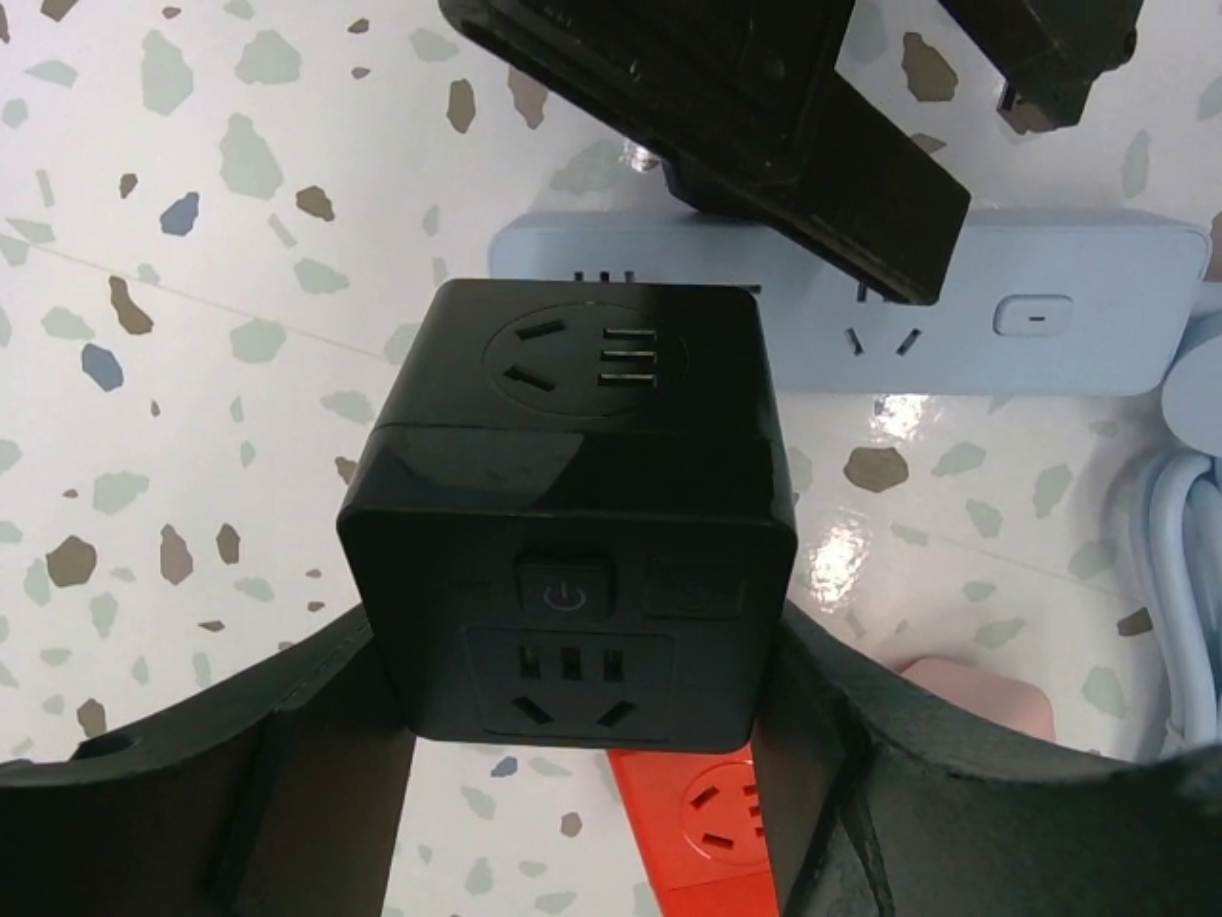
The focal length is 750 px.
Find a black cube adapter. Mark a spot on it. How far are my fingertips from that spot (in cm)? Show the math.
Where the fingertips would meet: at (581, 587), depth ≈ 14.8 cm
Black cube adapter: at (566, 516), depth ≈ 9.0 cm
Forward = object depth − fingertip depth = 9.0 − 14.8 = -5.8 cm
Right of the fingertips ≈ 0.1 cm
Down from the fingertips ≈ -1.8 cm
Total distance = √(forward² + right² + down²) = √((-5.8)² + 0.1² + (-1.8)²) = 6.1 cm
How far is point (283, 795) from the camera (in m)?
0.078
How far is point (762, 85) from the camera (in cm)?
9.4
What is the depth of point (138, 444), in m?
0.242
